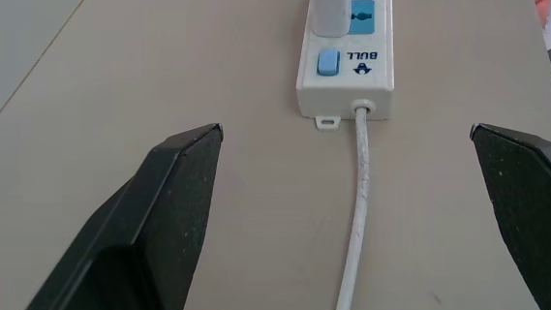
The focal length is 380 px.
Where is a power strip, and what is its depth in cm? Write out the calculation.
Pixel: (345, 74)
Endpoints: (305, 26), (391, 26)
Size in the image = 391 - 305 = 86 px
True size: about 5.6 cm
Depth = focal length * true size / size in the image = 380 * 5.6 / 86 = 24.7 cm
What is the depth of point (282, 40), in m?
0.291
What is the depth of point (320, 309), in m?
0.186
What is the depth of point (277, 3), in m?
0.314
